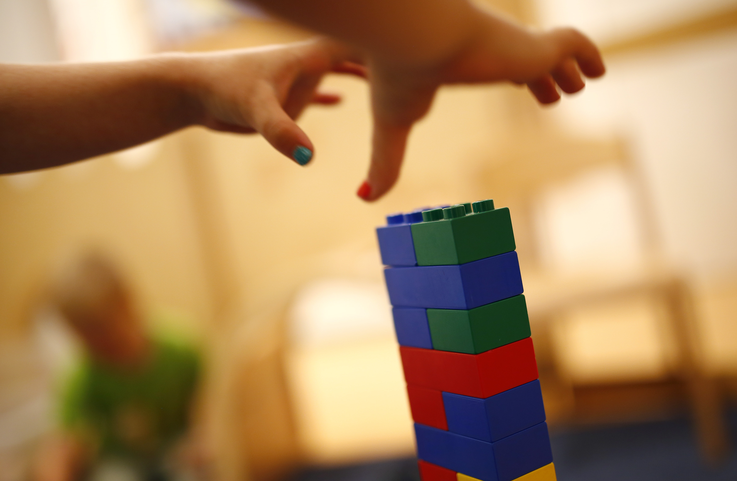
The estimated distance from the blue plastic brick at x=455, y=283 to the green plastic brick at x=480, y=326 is 2 centimetres.
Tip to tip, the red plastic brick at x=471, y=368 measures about 6 centimetres.
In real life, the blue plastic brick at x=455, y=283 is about 6 centimetres long.
